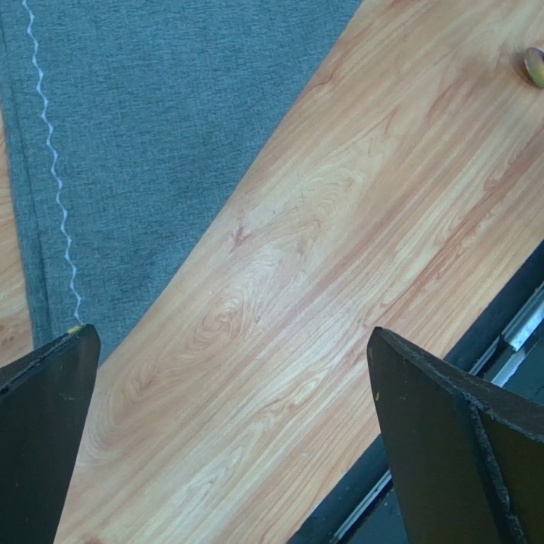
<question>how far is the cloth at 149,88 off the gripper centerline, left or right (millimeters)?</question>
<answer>left 71 millimeters</answer>
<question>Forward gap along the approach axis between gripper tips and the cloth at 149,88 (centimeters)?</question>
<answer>about 28.7 centimeters</answer>
